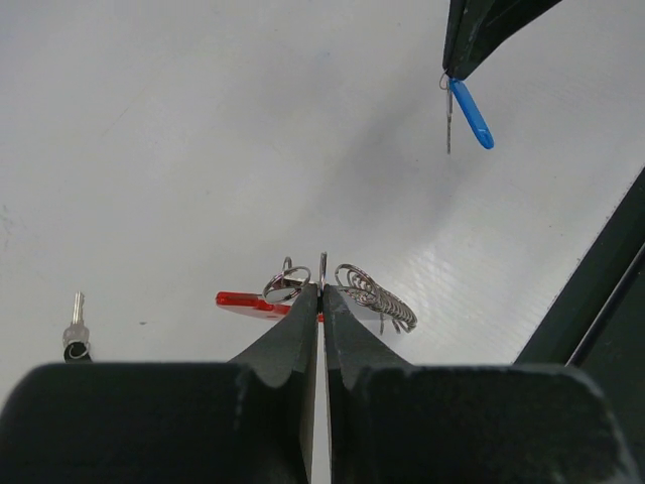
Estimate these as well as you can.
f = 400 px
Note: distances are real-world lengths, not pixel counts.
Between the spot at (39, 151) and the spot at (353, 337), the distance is 47cm.
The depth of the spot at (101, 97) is 42cm.
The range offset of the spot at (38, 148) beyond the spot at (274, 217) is 6cm.
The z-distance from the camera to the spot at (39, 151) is 42cm.
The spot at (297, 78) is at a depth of 40cm.
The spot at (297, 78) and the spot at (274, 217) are 15cm apart.
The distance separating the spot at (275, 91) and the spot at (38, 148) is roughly 26cm.
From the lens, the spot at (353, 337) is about 9cm away.
